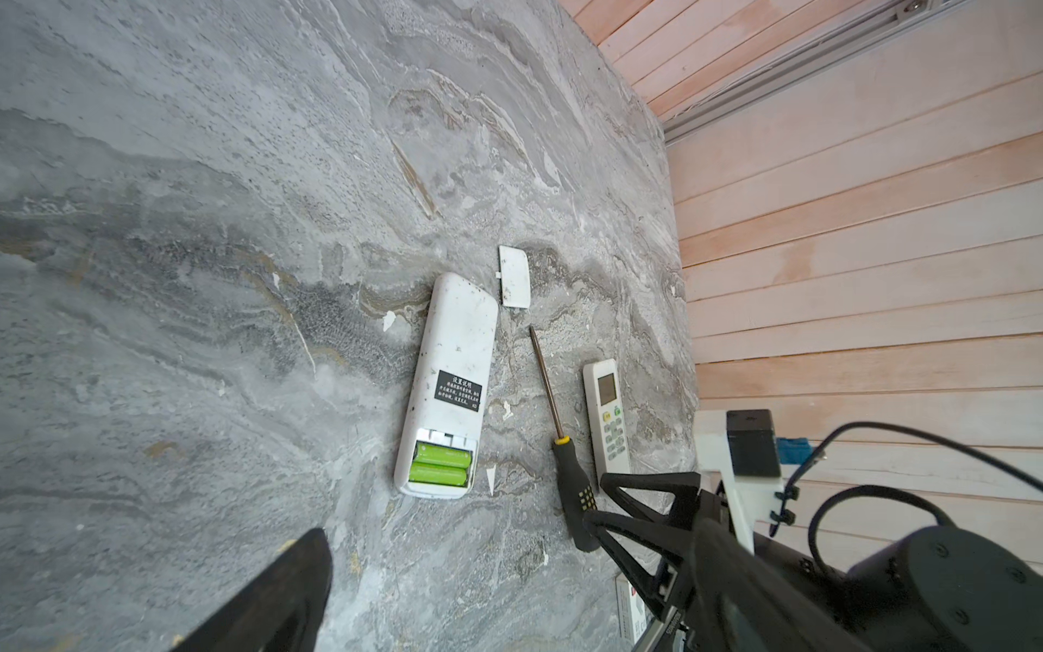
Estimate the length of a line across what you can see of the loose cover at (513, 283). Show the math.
True size ≈ 5.0 cm
Edge pixels: (513, 248), (513, 308)
Apparent size = 308 - 248 = 60 px
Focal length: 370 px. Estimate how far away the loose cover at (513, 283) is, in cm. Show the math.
Depth = focal length * true size / apparent size = 370 * 5.0 / 60 = 30.8 cm
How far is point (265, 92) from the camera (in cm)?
18.8
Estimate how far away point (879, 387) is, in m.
0.57
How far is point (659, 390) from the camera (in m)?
0.54
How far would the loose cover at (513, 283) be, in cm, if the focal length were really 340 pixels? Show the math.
Depth = focal length * true size / apparent size = 340 * 5.0 / 60 = 28.3 cm
